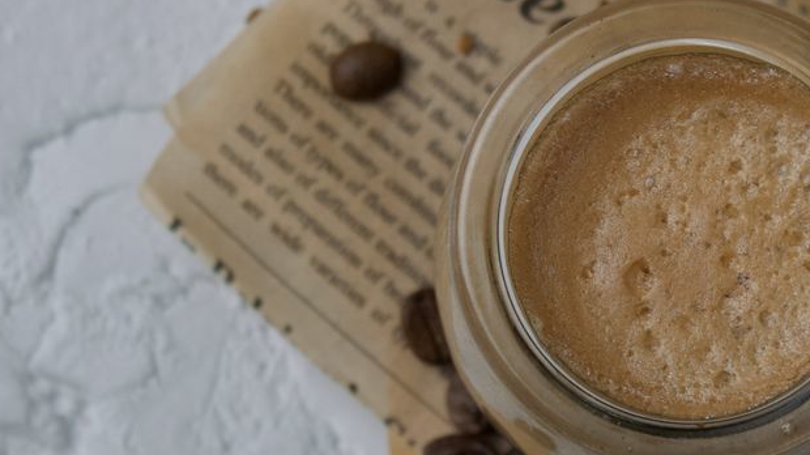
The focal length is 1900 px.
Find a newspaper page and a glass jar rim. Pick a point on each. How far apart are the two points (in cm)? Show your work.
Newspaper page: at (399, 153), depth ≈ 31.0 cm
Glass jar rim: at (576, 381), depth ≈ 25.9 cm
Offset in the image plane ≈ 4.4 cm
Depth offset = 31.0 - 25.9 = 5.1 cm
Total distance = √(offset in the image plane² + depth offset²) = √(4.4² + 5.1²) = 6.7 cm
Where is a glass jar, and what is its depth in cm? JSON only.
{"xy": [626, 433], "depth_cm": 25.8}
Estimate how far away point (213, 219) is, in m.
0.309
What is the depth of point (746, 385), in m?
0.264
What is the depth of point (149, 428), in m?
0.327
